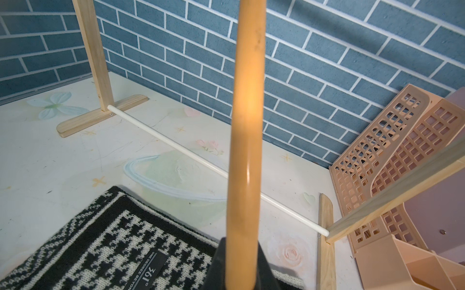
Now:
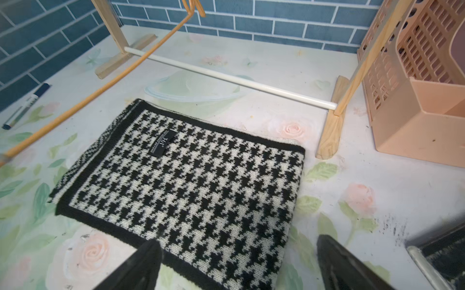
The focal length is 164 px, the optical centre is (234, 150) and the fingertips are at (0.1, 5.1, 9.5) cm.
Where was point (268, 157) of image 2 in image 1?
out of view
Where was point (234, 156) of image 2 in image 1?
out of view
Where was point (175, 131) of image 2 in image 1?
[165, 253]
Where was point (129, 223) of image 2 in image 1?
out of view
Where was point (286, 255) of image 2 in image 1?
out of view
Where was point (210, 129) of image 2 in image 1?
[210, 254]
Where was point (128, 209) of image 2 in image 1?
out of view
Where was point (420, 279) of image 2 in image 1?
out of view
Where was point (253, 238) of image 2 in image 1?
out of view
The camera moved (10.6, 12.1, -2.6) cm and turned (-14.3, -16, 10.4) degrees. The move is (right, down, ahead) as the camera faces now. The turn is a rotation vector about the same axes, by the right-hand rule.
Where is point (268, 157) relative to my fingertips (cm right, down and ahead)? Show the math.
Match in image 1: out of view, so can't triangulate
Depth ~ 27.4 cm
Right of the camera = (x - centre x) * depth / focal length = (268 - 234) * 27.4 / 164 = 5.7 cm
Down from the camera = (y - centre y) * depth / focal length = (157 - 150) * 27.4 / 164 = 1.2 cm
From the fingertips = (right, down, depth) - fingertips = (5.7, 1.2, 27.4) - (0.1, 5.1, 9.5) = (5.6, -3.9, 17.9) cm
Between the fingers? no
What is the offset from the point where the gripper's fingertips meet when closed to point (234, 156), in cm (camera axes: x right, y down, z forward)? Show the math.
Match in image 1: out of view, so can't triangulate
Depth ~ 27.9 cm
Right of the camera = (x - centre x) * depth / focal length = (234 - 234) * 27.9 / 164 = 0.0 cm
Down from the camera = (y - centre y) * depth / focal length = (156 - 150) * 27.9 / 164 = 1.0 cm
From the fingertips = (right, down, depth) - fingertips = (0.0, 1.0, 27.9) - (0.1, 5.1, 9.5) = (-0.1, -4.1, 18.4) cm
Between the fingers? no
